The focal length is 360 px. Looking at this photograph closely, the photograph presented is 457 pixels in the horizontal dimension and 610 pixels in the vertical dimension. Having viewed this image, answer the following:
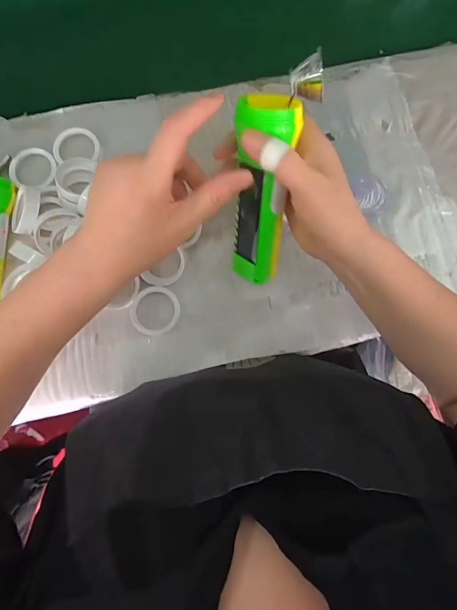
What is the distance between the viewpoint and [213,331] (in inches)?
15.96

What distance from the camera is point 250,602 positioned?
0.576ft

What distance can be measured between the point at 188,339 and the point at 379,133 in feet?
1.09

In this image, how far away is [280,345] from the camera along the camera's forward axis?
1.343ft

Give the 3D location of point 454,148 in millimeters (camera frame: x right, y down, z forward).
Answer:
(272, -191, 419)

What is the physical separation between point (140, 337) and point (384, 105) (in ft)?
1.30

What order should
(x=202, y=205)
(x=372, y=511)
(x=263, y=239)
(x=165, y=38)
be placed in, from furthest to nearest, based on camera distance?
(x=165, y=38), (x=263, y=239), (x=202, y=205), (x=372, y=511)

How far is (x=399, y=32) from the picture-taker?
1.503ft

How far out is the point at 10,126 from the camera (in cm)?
41.1

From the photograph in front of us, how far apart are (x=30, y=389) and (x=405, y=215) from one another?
0.42m

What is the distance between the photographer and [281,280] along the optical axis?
0.41 metres

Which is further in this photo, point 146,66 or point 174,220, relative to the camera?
point 146,66

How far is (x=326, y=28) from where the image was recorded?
477 millimetres

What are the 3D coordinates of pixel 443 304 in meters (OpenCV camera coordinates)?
(0.177, -0.003, 0.301)

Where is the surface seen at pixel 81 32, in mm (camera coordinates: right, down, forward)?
(-215, -400, 490)

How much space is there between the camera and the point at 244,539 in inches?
7.91

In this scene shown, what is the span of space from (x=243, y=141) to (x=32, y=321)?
19.7 centimetres

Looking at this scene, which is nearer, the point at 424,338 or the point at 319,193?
the point at 319,193

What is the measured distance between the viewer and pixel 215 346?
1.328ft

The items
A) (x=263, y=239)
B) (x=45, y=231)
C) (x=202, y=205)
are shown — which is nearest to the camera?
(x=202, y=205)

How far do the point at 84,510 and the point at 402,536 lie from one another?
0.519 feet

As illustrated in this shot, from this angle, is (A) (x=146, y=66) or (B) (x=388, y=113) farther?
(A) (x=146, y=66)

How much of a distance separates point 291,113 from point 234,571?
269 mm
